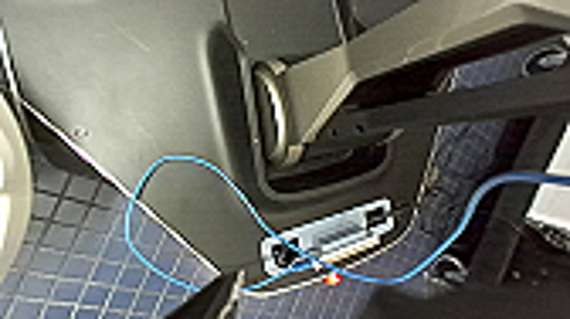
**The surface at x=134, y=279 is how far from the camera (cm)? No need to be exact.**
about 66 cm

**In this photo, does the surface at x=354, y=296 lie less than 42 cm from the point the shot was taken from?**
nope

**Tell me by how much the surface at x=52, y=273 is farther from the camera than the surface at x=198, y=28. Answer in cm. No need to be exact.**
about 23 cm

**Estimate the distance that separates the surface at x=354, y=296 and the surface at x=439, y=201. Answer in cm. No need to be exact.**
about 44 cm

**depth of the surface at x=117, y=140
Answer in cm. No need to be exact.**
about 33 cm

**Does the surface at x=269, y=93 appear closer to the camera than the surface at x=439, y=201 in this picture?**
yep

